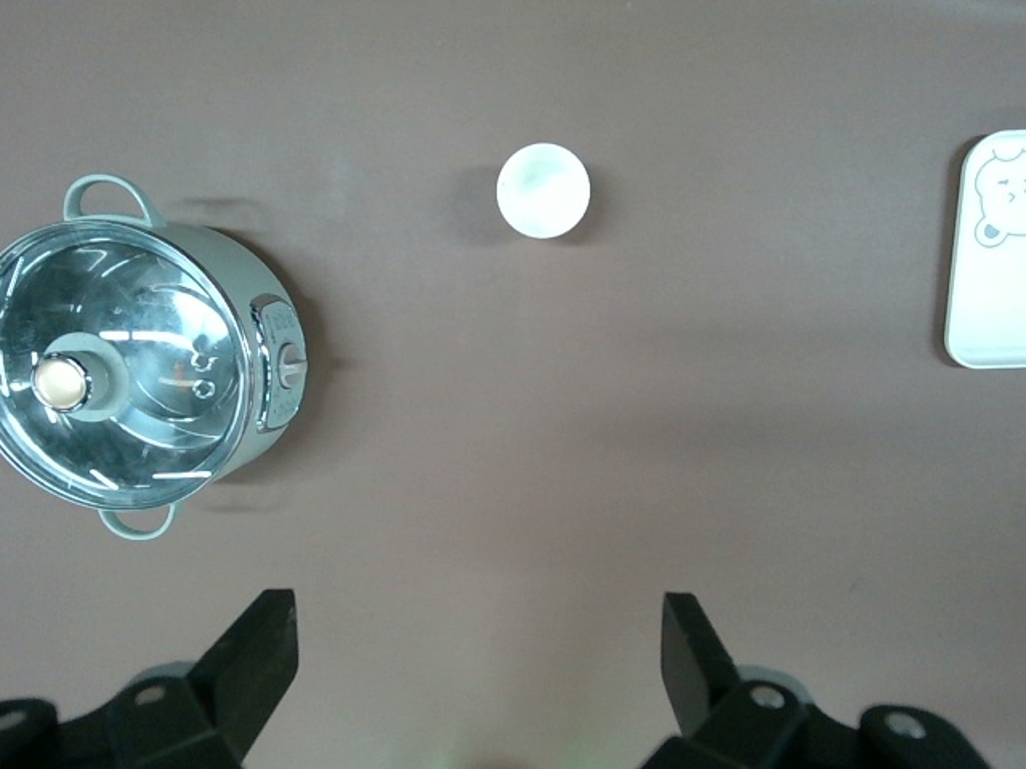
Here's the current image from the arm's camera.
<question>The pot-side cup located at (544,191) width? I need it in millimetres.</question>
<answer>around 79 millimetres</answer>
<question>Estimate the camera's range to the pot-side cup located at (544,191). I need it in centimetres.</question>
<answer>around 52.8 centimetres</answer>
